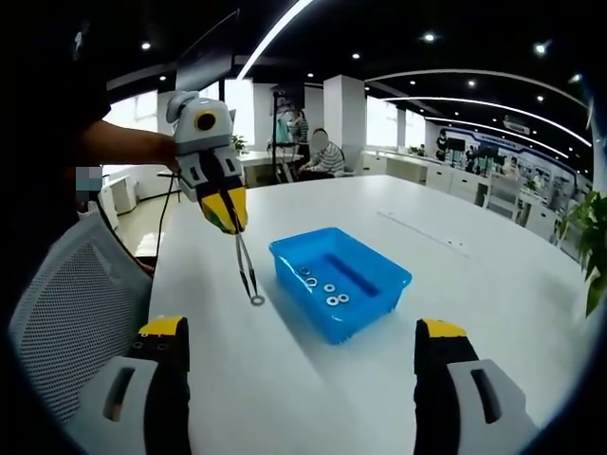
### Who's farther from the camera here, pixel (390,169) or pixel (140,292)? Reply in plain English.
When pixel (390,169) and pixel (140,292) are compared by camera distance, the farther is pixel (390,169).

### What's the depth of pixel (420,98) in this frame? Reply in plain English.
Along the camera's viewing axis, pixel (420,98) is 3.80 meters out.

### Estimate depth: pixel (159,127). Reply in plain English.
In this image, the depth of pixel (159,127) is roughly 2.95 meters.

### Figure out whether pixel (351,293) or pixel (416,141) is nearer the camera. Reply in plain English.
Of pixel (351,293) and pixel (416,141), the one nearer the lens is pixel (351,293).

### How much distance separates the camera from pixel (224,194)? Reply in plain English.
In this image, the depth of pixel (224,194) is roughly 0.20 meters.

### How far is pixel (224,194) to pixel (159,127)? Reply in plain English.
The distance of pixel (224,194) from pixel (159,127) is about 4.57 meters.

